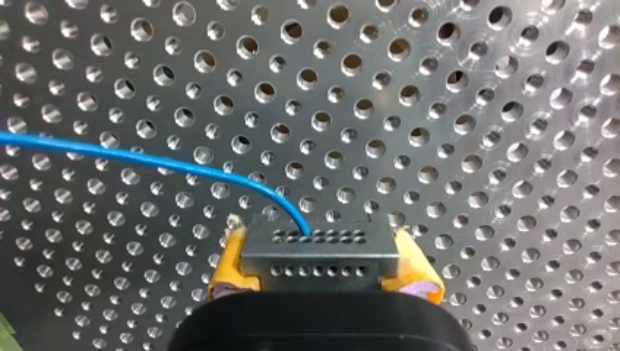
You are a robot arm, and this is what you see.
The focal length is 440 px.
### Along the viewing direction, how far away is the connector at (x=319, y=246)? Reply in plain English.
The connector at (x=319, y=246) is at a depth of 11.6 centimeters.

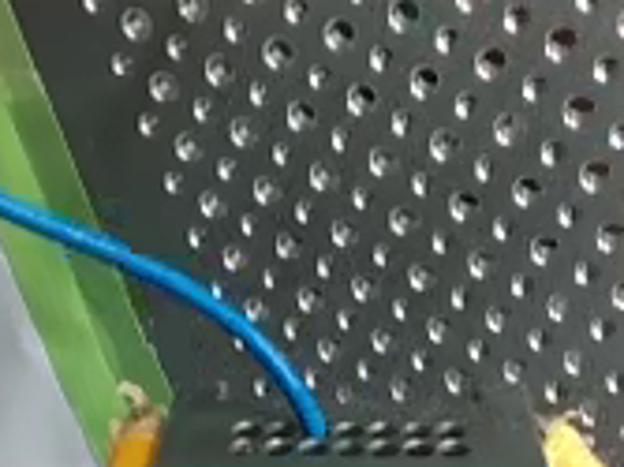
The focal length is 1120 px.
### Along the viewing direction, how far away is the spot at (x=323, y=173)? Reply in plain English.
The spot at (x=323, y=173) is at a depth of 35.5 centimeters.

